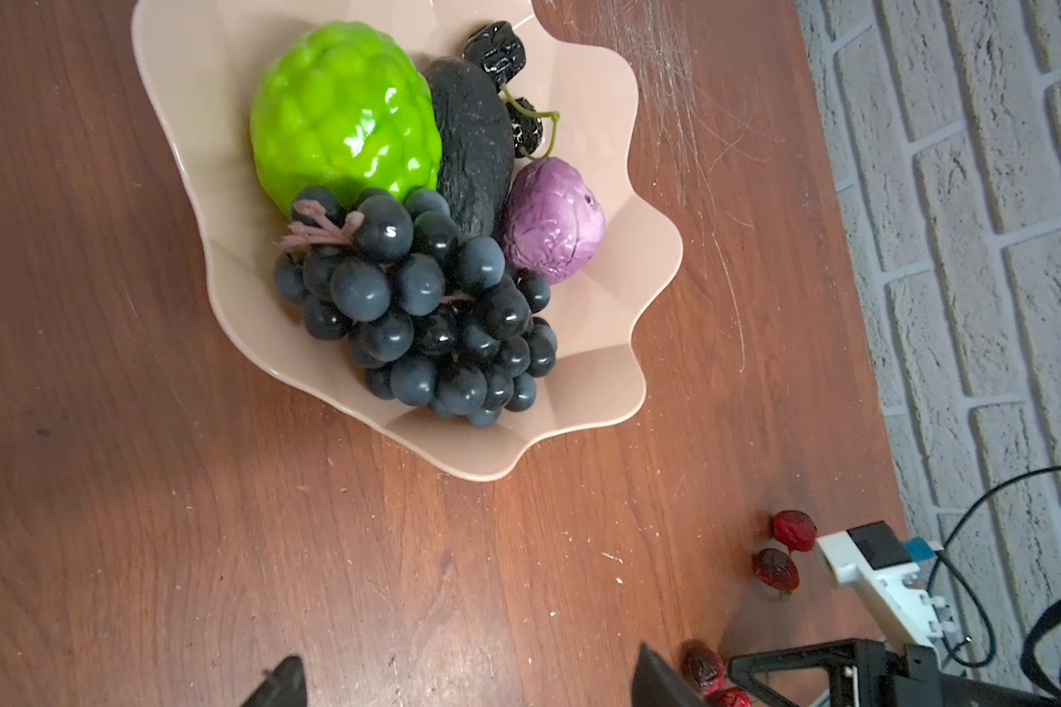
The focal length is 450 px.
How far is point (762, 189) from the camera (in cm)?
44.3
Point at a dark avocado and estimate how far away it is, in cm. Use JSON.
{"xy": [472, 118], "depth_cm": 21.2}
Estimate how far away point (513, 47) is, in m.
0.23
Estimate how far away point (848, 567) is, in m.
0.31
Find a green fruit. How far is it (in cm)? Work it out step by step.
Position in the image: (343, 112)
Endpoints: (250, 128), (431, 101)
Size in the image = sqrt((431 - 250)**2 + (128 - 101)**2) = 183 px
Real size ~ 6.9 cm
Depth = focal length * real size / size in the image = 450 * 6.9 / 183 = 17.0 cm
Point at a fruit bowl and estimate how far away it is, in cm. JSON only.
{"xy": [204, 45], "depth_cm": 16.4}
